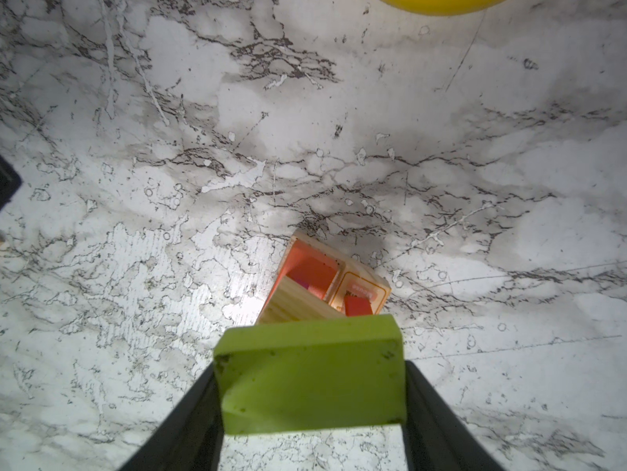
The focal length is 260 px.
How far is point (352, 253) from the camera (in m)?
0.180
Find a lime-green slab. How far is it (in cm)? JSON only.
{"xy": [306, 375], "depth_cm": 8.3}
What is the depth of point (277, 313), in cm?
10.8
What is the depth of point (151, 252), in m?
0.192
